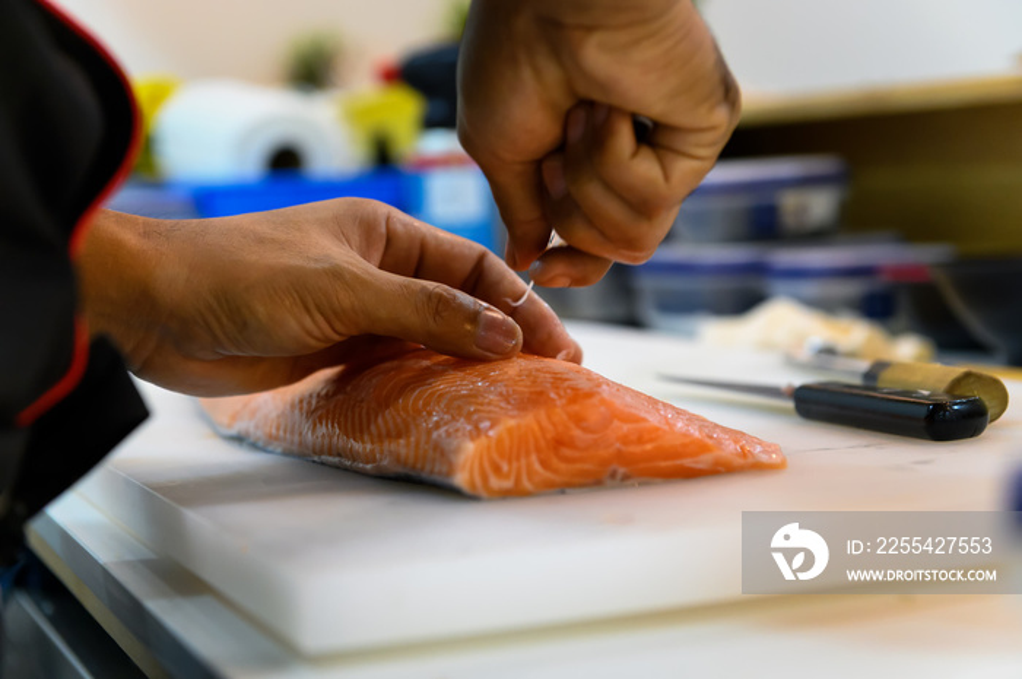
The paper towel roll or the plastic lid at (773, 173): which one is farther away from the camera? Answer in a sentence.

Between the paper towel roll and the plastic lid at (773, 173), the more distant from the lens is the paper towel roll.

Find the distance between the knife at (870, 406) and the camera. Answer in a sentence.

The depth of the knife at (870, 406) is 0.84 metres.

Camera distance of the blue plastic container at (298, 193)? Answer in a sentence.

As far as I can tell, the blue plastic container at (298, 193) is 1.52 metres from the camera.

